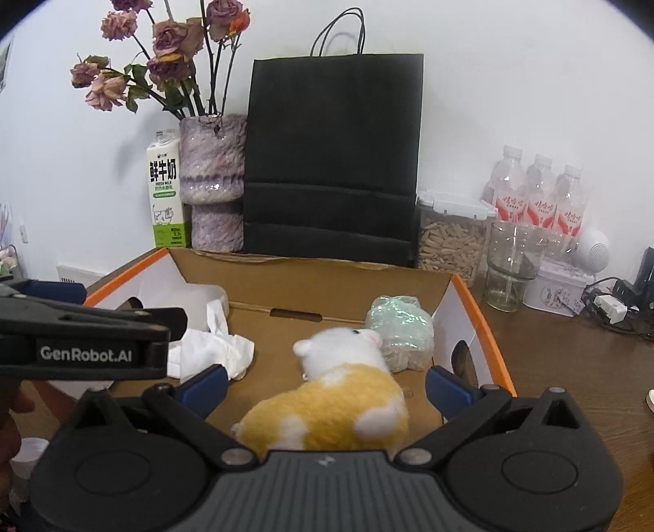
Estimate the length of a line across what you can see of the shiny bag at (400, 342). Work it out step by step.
Actual span ~ 6.2 cm
Opposite edges: (396, 296), (403, 369)
Span in the image = sqrt((403 - 396)**2 + (369 - 296)**2) = 73 px
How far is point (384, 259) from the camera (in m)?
0.429
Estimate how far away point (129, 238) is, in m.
0.690
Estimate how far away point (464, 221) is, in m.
0.383
